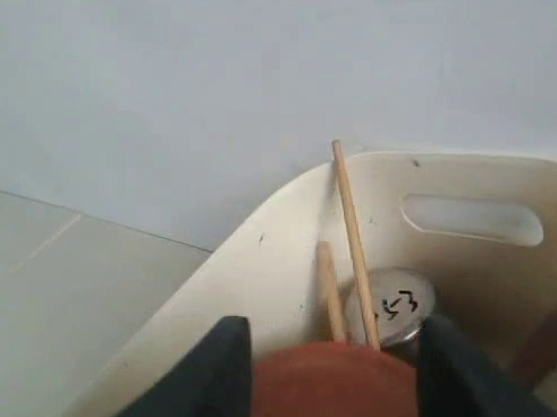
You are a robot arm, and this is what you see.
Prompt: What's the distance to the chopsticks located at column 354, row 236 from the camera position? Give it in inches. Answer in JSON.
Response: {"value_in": 11}

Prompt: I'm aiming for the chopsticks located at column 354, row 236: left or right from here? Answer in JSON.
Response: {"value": "right"}

